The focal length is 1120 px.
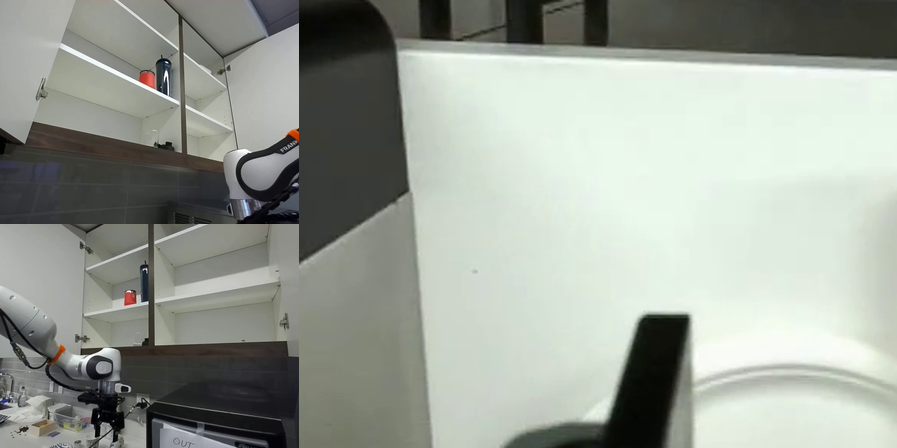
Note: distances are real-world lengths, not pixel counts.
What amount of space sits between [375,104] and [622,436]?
34.1cm

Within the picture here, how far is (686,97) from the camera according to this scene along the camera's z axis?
1.475 feet

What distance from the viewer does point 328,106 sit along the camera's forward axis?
41.1cm

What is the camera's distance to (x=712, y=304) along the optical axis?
46.9cm

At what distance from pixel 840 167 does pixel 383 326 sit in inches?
7.51

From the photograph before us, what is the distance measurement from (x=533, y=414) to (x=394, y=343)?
0.07 m

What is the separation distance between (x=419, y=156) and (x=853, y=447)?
219mm

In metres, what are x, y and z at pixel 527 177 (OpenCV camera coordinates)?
(-0.027, -0.019, 0.470)

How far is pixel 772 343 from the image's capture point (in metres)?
0.45

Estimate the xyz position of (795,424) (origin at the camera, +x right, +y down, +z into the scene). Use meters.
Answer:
(0.085, 0.086, 0.474)

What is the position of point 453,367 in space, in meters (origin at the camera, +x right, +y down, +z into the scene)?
(-0.060, 0.062, 0.497)

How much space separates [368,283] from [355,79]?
76 mm

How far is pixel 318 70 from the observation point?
404 mm

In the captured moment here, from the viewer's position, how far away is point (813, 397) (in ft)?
1.54

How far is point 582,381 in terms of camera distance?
1.602 ft

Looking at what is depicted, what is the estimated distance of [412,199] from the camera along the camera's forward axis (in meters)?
0.48

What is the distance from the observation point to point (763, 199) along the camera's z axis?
1.489 ft
